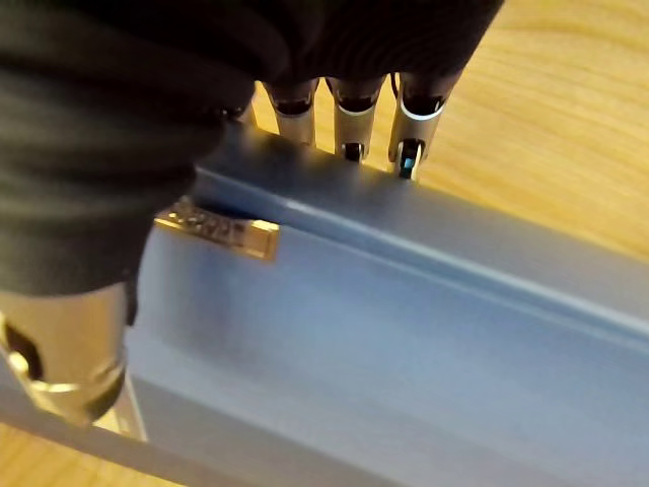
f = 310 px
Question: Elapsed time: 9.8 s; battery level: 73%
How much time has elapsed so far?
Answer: The elapsed time is 9.8 s.

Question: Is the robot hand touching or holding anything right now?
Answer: It appears to be gripping a smooth blue object that has a small gold-coloured piece on it.

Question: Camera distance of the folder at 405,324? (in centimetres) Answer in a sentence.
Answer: I'd estimate 9.2 cm.

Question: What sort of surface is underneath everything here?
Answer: Everything is above a light, yellowish-brown surface that looks like wood.

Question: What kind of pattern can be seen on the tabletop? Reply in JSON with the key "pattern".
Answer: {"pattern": "wood grain"}

